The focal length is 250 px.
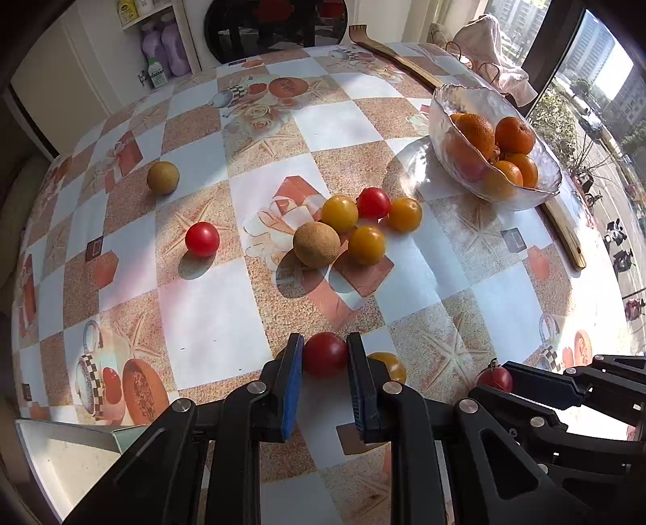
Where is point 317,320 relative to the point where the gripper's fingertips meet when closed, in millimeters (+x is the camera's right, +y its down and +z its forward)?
(-4, -10, 4)

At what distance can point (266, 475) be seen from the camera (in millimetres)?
104

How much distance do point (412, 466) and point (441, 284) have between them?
11.7 cm

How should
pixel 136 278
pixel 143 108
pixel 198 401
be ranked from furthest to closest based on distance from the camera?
1. pixel 143 108
2. pixel 136 278
3. pixel 198 401

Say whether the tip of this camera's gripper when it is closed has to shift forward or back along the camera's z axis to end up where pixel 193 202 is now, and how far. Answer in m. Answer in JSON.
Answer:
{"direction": "forward", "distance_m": 0.027}

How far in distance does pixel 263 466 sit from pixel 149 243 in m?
0.164

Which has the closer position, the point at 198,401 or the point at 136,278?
the point at 198,401

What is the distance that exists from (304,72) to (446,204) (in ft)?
0.738

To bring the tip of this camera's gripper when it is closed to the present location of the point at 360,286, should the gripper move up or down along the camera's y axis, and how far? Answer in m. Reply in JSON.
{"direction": "up", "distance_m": 0.028}

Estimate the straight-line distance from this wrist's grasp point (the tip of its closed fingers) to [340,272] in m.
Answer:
0.040

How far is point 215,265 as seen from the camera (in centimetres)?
14.3

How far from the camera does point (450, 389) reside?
12.2cm

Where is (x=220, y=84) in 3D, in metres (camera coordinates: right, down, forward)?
(-0.127, -0.231, 0.215)

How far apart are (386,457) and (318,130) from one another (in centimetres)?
23.7

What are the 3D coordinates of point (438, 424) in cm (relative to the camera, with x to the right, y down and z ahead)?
(3.6, 4.8, 6.4)

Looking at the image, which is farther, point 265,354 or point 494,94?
point 494,94

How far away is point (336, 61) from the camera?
0.769 ft

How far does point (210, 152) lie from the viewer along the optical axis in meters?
0.174

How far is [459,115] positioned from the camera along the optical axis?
133 mm

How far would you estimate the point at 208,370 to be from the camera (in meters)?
0.123

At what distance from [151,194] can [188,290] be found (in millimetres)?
100

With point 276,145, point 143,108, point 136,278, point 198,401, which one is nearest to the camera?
point 198,401

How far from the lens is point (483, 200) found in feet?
0.547

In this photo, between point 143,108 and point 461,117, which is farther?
point 143,108

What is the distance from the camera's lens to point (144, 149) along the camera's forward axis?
0.181 m

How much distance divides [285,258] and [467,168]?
13.5 centimetres

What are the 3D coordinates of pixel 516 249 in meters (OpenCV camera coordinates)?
(0.150, -0.020, 0.153)
